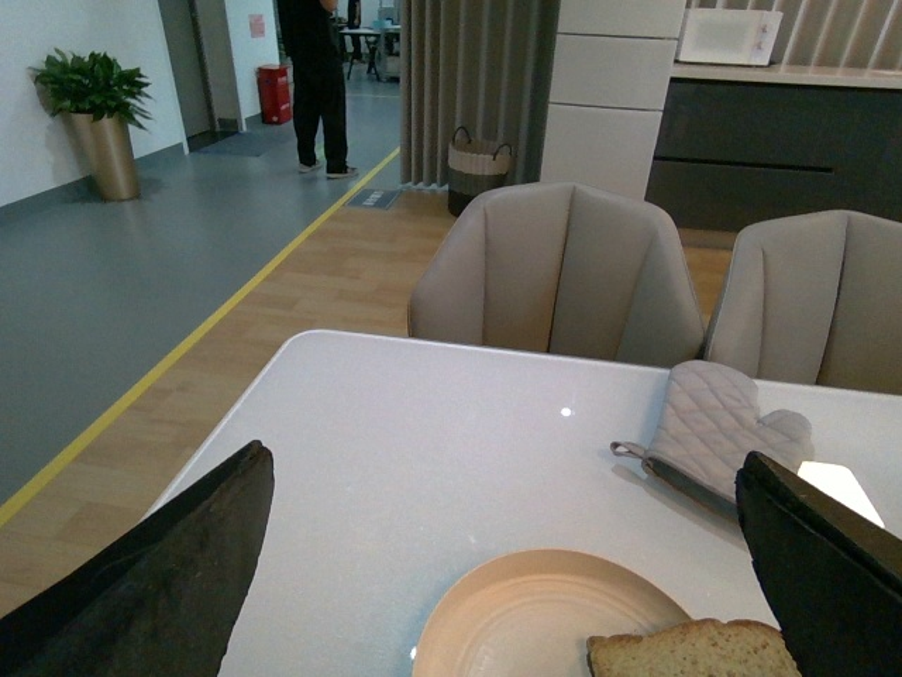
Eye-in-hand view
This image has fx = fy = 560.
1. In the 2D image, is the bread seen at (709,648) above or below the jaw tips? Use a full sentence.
In the 2D image, the bread seen at (709,648) is below the jaw tips.
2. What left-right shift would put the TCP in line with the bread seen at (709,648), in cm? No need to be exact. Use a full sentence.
The side-to-side move that centers the gripper on the bread seen at (709,648) is 17 cm to the right.
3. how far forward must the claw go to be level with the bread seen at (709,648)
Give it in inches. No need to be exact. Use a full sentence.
The fingertips would draw even with the bread seen at (709,648) after a forward move of 6 in.
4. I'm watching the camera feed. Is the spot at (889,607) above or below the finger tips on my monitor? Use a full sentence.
The spot at (889,607) appears below the finger tips in the shot.
